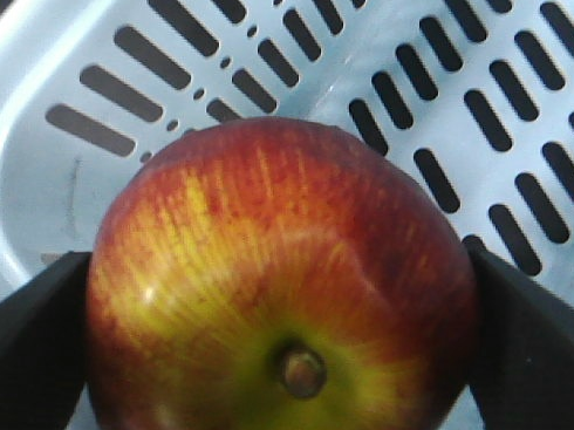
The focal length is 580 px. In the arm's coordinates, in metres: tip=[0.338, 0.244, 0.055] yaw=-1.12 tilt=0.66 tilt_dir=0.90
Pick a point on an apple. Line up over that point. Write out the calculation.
Apple: at (280, 286)
Spot straight below the gripper: (278, 304)
Offset right in the image ≈ 0.011 m
Offset up in the image ≈ 0.004 m
Image right, in the arm's axes = (cos(yaw), sin(yaw)) = (cos(-1.12), sin(-1.12)) = (0.436, -0.900)
Image up, in the arm's axes = (-sin(yaw), cos(yaw)) = (0.900, 0.436)
Move = offset right · image right + offset up · image up = 0.011 · (0.436, -0.900) + 0.004 · (0.900, 0.436) = (0.008, -0.008) m
Goal = tip + move = (0.338, 0.244) + (0.008, -0.008) = (0.346, 0.236) m
Length of the move = √(0.008² + (-0.008)²) = 0.011 m
Lined up before the move (within 0.02 m)? 0.011 < 0.02, so yes
